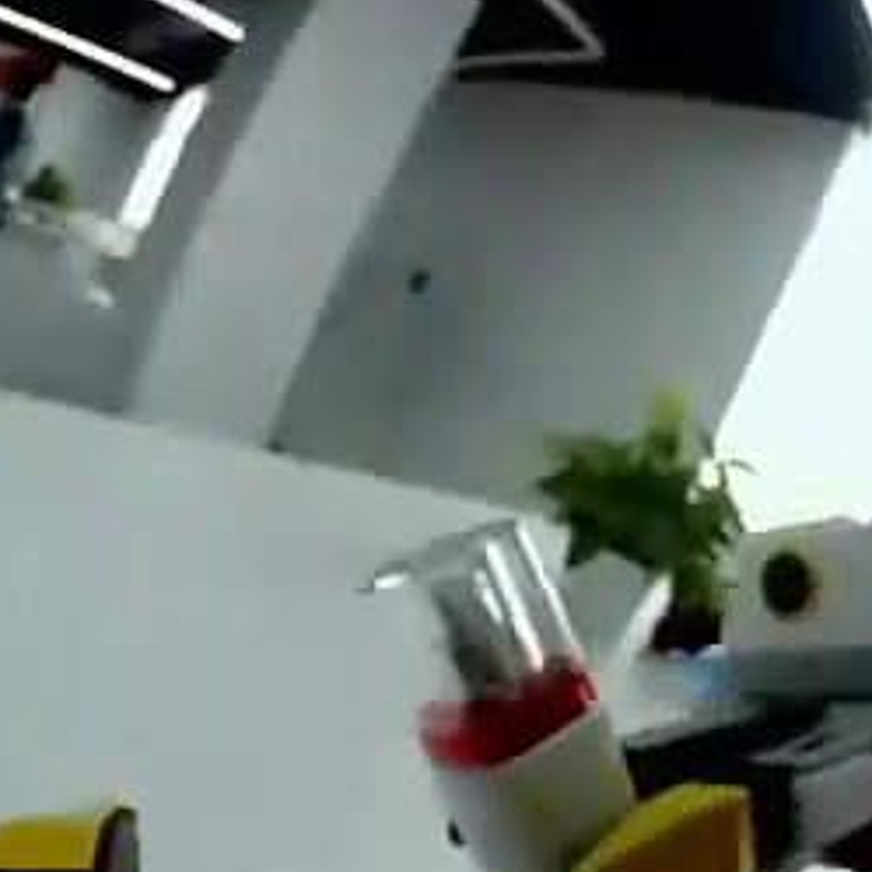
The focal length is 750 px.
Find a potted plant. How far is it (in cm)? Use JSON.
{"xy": [646, 495], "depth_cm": 111.8}
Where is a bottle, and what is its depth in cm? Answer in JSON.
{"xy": [527, 758], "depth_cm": 15.9}
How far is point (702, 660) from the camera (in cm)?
102.7
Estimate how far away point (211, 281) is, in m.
2.592
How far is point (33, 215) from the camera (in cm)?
417.6
